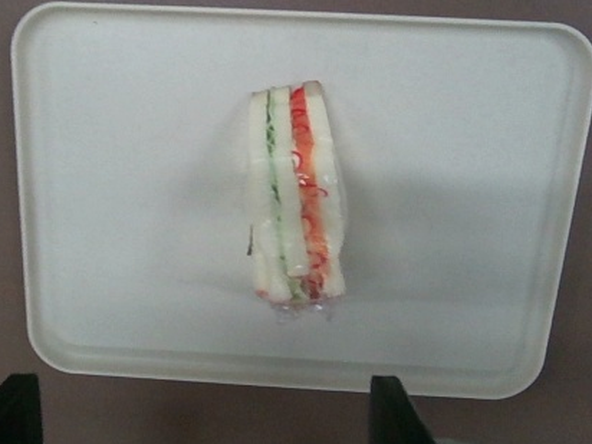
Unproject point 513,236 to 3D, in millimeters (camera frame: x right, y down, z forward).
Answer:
(151, 10, 401)

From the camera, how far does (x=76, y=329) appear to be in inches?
16.26

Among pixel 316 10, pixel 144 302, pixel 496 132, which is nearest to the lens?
pixel 316 10

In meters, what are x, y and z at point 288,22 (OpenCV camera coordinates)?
(-0.005, -0.129, 0.357)

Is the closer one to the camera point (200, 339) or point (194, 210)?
point (194, 210)

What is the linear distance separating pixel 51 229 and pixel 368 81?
0.25 m

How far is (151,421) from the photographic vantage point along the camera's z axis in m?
0.44

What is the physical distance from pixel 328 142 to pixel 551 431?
11.43 inches

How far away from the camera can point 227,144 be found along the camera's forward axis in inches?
14.87

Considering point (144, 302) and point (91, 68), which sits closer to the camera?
point (91, 68)

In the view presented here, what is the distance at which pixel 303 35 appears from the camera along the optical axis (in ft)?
1.18

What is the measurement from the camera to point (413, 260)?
404 mm

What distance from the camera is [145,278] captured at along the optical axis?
0.40 metres

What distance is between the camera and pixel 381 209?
393 mm

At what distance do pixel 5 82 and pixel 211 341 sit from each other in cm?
23.6

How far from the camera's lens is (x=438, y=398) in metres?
0.44

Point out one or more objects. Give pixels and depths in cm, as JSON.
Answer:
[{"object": "tray", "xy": [118, 181], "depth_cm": 38.3}]

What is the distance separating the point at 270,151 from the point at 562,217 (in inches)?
8.28
